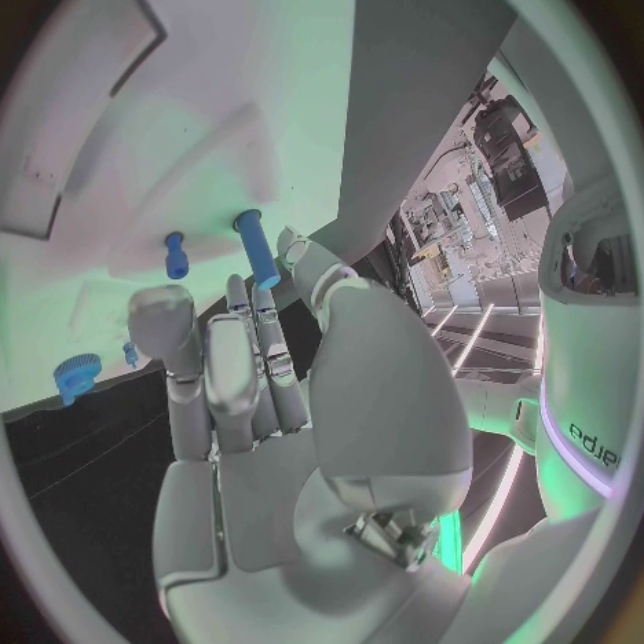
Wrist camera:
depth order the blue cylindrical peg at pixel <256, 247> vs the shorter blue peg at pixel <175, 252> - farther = blue cylindrical peg
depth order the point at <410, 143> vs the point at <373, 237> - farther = point at <373, 237>
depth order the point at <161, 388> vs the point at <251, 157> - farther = point at <161, 388>
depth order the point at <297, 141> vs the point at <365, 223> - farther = point at <365, 223>
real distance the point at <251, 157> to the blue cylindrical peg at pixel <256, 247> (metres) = 0.045
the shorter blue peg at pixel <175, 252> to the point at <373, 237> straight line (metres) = 0.460
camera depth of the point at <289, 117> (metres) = 0.072
